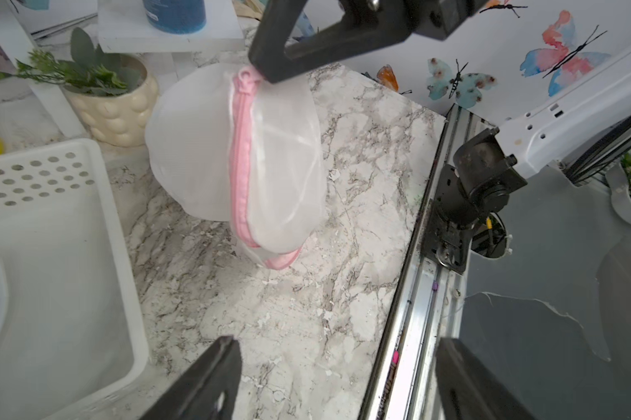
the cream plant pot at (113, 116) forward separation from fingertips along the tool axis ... 29 centimeters
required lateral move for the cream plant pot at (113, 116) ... left
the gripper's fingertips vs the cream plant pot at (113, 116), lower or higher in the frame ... lower
